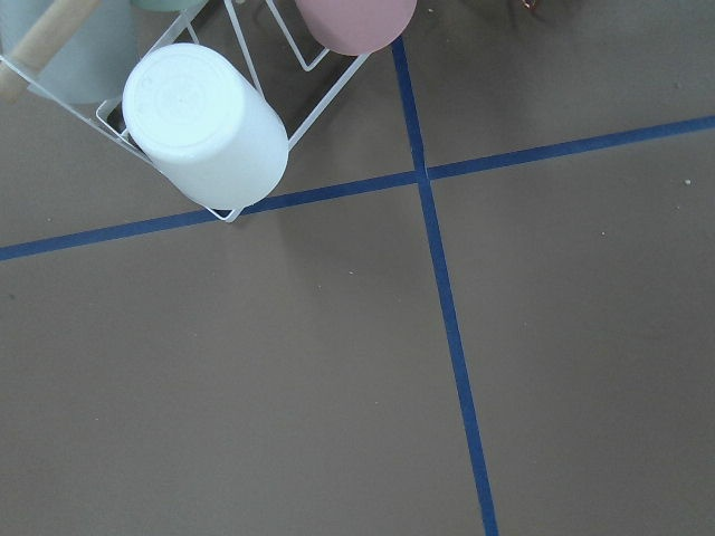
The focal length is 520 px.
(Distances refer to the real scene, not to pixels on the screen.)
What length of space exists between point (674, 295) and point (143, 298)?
1.317 ft

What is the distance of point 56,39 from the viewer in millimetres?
233

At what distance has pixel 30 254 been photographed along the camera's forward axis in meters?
0.402

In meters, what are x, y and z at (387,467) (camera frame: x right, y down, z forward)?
(0.022, 0.146, 0.387)

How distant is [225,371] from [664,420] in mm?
330

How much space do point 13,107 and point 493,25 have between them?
0.382 metres

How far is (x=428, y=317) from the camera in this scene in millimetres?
392

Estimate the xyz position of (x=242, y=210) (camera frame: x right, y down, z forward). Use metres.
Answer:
(-0.088, -0.047, 0.400)

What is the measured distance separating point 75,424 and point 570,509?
1.232ft

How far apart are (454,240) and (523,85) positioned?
0.132 metres

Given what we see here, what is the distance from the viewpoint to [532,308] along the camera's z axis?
391 mm

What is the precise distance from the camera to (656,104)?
39.7cm

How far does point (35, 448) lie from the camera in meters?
0.393

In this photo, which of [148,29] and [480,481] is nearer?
[480,481]

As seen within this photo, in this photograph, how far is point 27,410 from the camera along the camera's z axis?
39.5 cm

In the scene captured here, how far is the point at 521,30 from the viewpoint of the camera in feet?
1.322

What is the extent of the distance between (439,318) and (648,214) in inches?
6.96

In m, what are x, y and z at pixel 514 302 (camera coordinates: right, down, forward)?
(0.118, 0.023, 0.391)

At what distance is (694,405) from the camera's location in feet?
1.262
